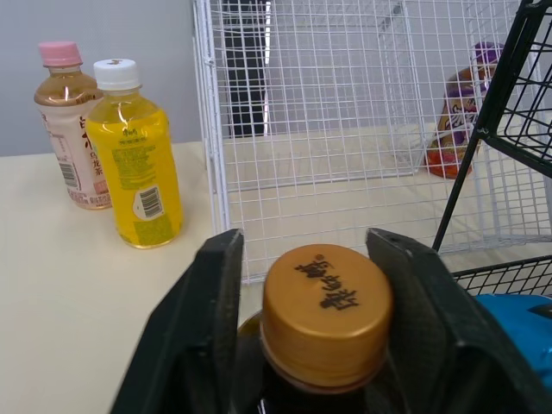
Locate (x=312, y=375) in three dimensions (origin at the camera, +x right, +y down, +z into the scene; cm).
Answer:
(0.7, 3.3, 6.7)

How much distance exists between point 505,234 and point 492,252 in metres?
0.041

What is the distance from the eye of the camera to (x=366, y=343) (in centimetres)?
6.6

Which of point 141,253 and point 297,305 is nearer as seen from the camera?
point 297,305

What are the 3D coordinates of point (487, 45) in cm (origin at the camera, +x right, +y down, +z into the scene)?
(22.5, -17.5, 35.7)

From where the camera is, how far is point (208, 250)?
3.06 inches

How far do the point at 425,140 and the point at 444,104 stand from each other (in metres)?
0.056

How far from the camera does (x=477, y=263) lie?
294 mm

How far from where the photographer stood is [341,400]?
68mm

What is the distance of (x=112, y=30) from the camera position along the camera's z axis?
19.20 inches

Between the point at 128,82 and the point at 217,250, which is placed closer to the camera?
the point at 217,250

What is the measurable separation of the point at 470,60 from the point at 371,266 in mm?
386

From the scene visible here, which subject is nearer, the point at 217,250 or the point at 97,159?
the point at 217,250

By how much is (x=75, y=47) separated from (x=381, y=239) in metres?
0.329

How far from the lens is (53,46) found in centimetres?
28.7

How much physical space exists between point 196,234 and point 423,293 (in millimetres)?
287

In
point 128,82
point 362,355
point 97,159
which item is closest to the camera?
point 362,355

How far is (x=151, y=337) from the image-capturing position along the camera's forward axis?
61 mm

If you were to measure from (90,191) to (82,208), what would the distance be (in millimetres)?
29

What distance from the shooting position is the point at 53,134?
310 mm

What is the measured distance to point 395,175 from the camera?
0.431 metres

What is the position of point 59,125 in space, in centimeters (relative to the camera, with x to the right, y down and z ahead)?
(-19.8, -7.6, 30.5)

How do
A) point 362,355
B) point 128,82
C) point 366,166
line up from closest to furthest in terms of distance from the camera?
point 362,355 < point 128,82 < point 366,166
